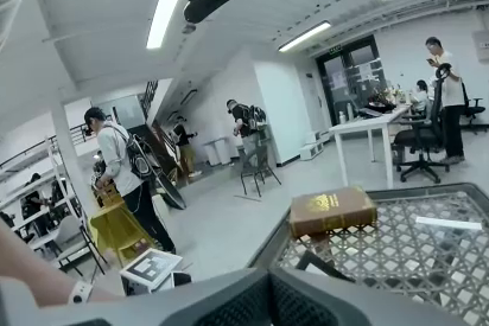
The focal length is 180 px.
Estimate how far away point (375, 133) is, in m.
3.914
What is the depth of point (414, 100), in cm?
237.8
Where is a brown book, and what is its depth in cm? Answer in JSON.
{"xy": [332, 212], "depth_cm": 43.4}
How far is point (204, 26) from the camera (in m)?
2.065
